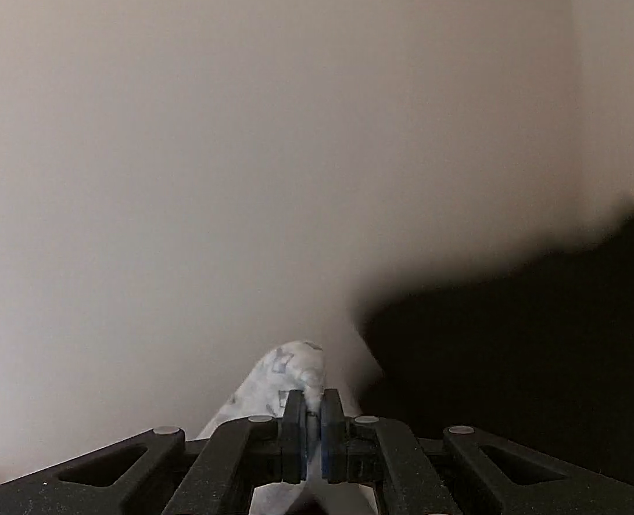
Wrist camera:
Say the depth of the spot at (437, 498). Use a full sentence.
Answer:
The estimated depth of the spot at (437, 498) from the camera is 6.1 centimeters.
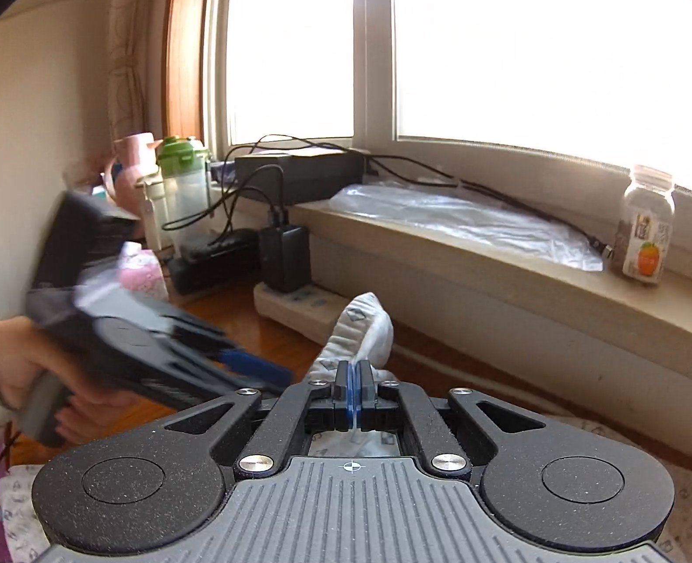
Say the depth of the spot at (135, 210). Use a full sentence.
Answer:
The estimated depth of the spot at (135, 210) from the camera is 59.2 centimeters.
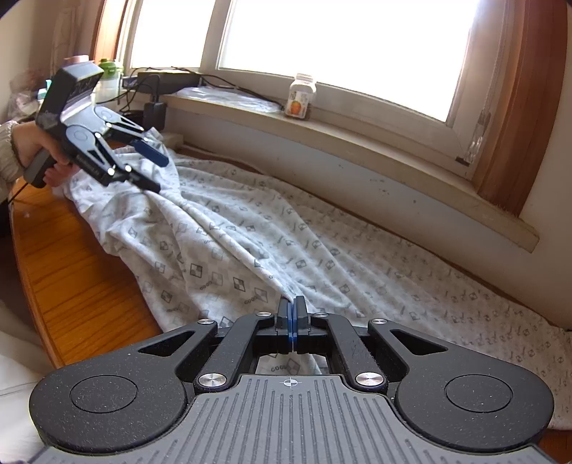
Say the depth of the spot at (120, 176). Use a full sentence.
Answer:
The estimated depth of the spot at (120, 176) from the camera is 23.5 centimeters.
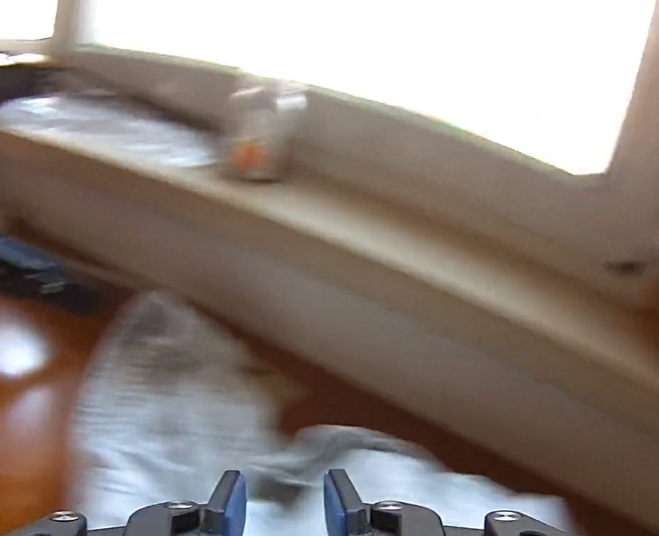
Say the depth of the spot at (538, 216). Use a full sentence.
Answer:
The estimated depth of the spot at (538, 216) from the camera is 36.0 centimeters.
